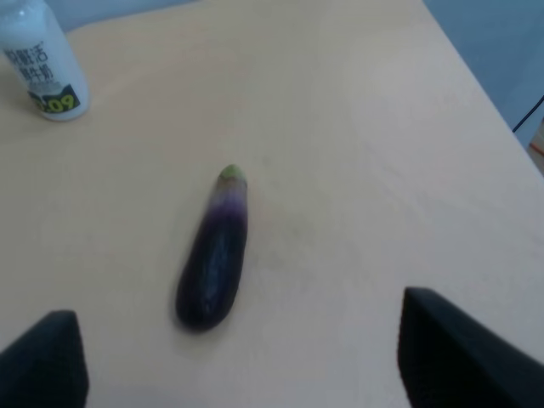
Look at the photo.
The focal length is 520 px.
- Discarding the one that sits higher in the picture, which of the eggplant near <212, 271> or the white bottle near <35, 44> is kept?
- the eggplant
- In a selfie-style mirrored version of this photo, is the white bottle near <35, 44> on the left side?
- no
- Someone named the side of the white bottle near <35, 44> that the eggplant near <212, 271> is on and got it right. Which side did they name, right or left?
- right
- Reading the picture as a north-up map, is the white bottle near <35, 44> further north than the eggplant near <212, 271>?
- yes
